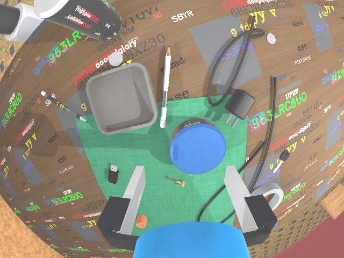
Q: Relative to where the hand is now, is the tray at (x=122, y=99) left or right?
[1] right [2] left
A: [2]
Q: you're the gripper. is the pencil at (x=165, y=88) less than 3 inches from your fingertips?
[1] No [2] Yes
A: [1]
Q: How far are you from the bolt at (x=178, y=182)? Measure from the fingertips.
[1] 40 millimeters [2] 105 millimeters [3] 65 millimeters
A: [2]
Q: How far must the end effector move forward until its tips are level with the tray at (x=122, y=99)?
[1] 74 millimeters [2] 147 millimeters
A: [1]
